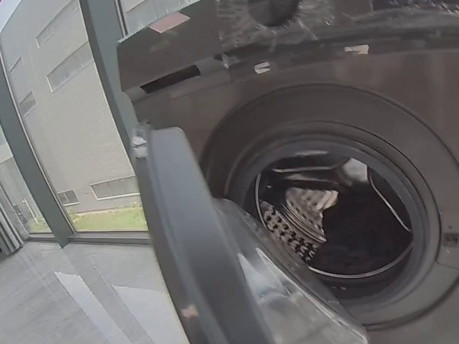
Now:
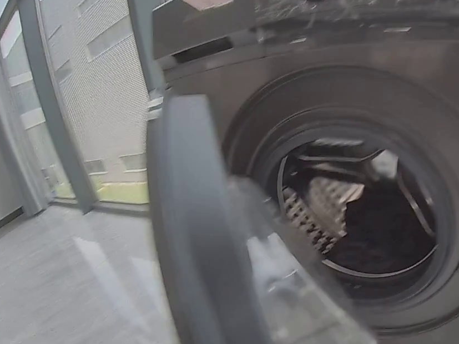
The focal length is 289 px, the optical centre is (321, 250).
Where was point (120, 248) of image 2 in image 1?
[102, 278]
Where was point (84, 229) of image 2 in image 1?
[64, 263]
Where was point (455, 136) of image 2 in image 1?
[419, 140]
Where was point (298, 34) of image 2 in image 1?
[261, 58]
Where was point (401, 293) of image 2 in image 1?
[385, 290]
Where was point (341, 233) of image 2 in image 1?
[321, 240]
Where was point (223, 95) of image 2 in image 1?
[194, 121]
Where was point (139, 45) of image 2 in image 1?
[101, 70]
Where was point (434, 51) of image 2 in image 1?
[391, 63]
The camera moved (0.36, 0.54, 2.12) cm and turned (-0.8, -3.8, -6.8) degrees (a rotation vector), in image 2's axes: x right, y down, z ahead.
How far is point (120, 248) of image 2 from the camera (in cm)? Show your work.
Same point in image 1: (102, 278)
Lens distortion: too large to triangulate
Estimated depth ≈ 144.8 cm
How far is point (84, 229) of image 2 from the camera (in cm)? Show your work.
Same point in image 1: (64, 263)
Lens distortion: too large to triangulate
Estimated depth ≈ 175.5 cm
